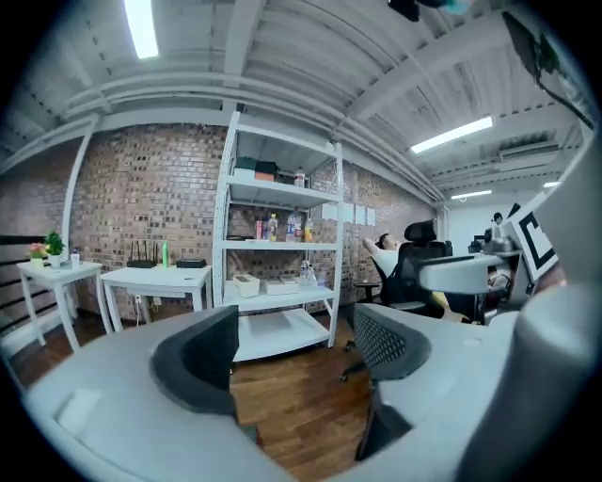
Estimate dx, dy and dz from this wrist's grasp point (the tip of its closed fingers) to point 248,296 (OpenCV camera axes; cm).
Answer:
(-38.9, 36.4, 84.1)

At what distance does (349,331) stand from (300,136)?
2.59m

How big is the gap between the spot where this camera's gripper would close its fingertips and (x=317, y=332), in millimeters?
1384

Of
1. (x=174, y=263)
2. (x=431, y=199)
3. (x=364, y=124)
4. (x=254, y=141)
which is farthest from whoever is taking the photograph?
(x=431, y=199)

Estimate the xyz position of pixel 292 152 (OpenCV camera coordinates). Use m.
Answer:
(-0.088, -0.792, 1.202)

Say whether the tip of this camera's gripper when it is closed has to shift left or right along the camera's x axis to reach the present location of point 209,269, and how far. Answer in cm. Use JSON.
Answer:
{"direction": "left", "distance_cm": 85.6}

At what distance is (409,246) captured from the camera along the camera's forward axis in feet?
3.51

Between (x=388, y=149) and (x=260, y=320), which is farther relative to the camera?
(x=388, y=149)

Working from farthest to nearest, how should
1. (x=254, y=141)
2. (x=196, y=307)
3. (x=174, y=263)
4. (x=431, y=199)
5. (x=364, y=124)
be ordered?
(x=431, y=199) > (x=364, y=124) > (x=174, y=263) > (x=254, y=141) > (x=196, y=307)

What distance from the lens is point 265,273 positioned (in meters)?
1.54

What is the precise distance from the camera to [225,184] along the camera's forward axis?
0.80 m

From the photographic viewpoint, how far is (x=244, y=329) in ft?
3.77

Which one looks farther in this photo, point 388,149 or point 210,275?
point 388,149

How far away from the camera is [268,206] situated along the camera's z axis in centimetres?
153.8

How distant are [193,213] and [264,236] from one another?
34.42 inches

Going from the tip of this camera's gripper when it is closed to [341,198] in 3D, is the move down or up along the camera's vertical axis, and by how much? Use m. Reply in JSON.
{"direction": "up", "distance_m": 0.411}

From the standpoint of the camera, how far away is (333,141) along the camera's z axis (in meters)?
1.99

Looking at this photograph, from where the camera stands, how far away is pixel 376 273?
2.40m

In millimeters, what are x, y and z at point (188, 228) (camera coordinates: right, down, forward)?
(-1135, -101, 1210)

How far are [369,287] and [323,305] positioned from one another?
2.971ft

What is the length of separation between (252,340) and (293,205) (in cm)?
141.2

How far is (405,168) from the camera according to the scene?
7.674 feet

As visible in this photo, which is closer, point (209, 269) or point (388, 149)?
point (209, 269)

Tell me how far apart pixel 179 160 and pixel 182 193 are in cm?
38.9

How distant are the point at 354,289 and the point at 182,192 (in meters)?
2.62

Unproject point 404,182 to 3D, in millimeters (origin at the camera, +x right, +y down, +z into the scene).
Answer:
(2584, -1406, 2966)

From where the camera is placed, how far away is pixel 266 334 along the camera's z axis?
1.12 metres
